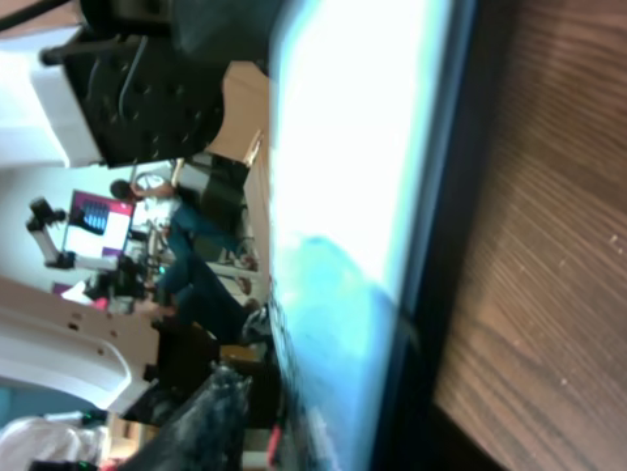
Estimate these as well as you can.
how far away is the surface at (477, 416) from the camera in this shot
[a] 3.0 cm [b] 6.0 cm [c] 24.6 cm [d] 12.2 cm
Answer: [c]
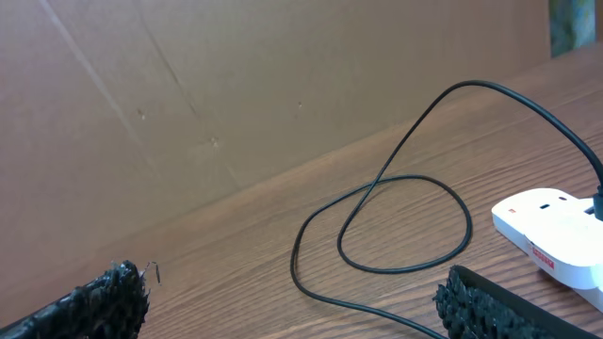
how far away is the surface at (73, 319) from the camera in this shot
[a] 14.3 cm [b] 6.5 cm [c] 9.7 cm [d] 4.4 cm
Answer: [b]
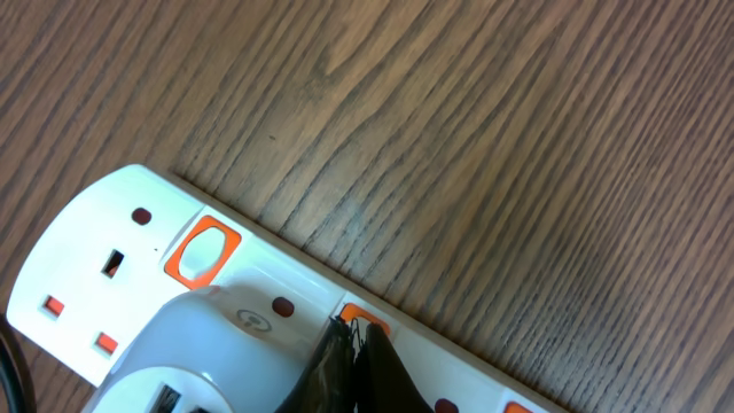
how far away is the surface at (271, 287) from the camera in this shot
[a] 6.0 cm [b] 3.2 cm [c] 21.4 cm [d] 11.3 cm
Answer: [d]
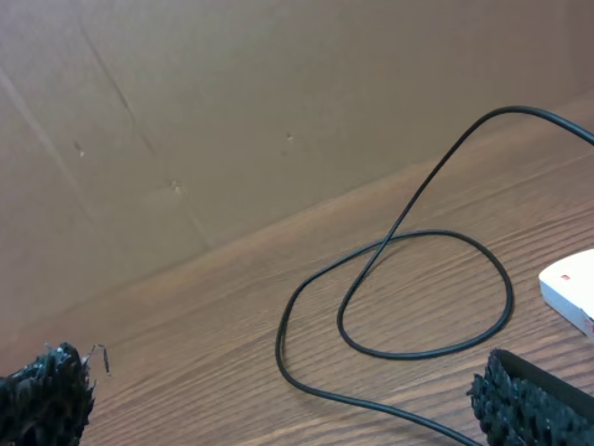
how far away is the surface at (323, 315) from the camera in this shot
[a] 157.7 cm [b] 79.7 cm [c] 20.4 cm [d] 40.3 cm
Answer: [d]
